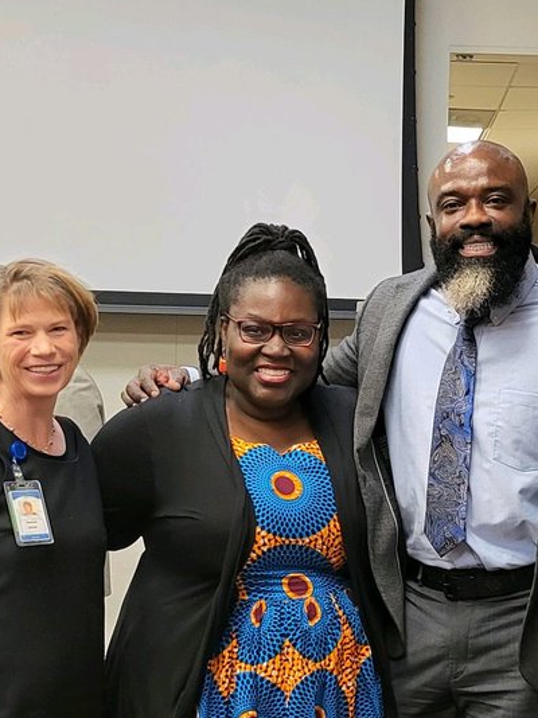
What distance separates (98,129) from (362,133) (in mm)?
1090

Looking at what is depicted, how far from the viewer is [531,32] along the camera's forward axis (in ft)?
18.8

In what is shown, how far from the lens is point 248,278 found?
7.14ft

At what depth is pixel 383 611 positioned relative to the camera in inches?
89.6

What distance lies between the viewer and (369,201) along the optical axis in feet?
18.1

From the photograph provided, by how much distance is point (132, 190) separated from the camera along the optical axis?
5558mm

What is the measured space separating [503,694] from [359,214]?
11.6 ft

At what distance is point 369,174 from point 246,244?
10.7ft

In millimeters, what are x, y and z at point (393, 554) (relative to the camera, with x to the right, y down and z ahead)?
(216, 341, 2239)

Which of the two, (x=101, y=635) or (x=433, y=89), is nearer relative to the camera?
(x=101, y=635)

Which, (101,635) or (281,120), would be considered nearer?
(101,635)

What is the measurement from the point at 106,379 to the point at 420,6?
6.87 ft

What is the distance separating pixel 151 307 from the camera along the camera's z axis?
5.52m

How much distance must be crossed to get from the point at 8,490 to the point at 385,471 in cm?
66

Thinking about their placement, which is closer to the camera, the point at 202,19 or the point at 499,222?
the point at 499,222

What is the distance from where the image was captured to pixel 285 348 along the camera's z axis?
2.14m

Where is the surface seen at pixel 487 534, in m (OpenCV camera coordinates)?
(0.38, 0.30, 2.22)

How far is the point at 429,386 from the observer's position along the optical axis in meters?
2.34

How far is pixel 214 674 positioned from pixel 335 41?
13.0ft

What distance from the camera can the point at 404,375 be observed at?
2.37 meters

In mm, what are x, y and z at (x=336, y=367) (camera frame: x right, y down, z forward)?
(134, 18, 2563)
